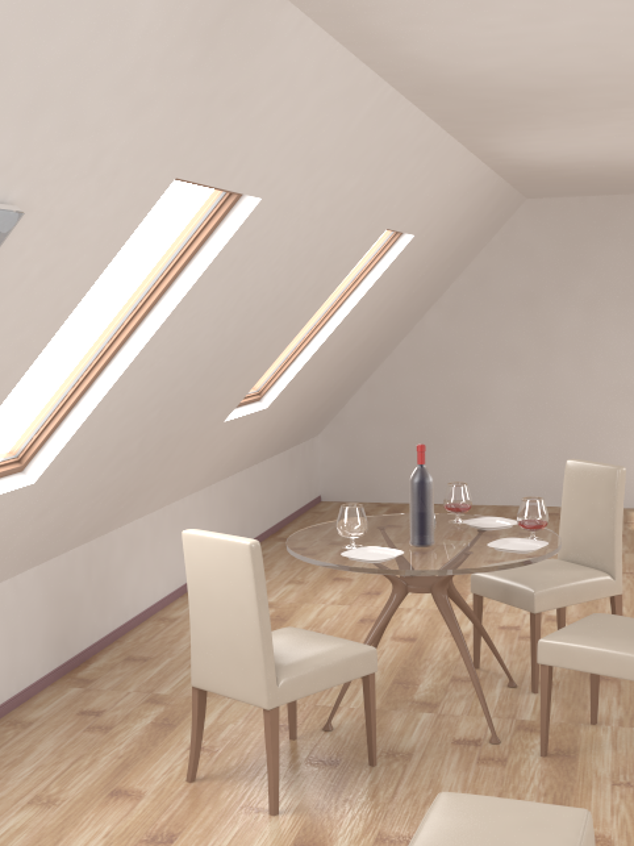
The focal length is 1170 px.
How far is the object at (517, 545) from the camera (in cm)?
487.8
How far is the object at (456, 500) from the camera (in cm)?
547.4
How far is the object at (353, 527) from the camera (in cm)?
497.9
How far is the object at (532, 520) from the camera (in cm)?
503.4
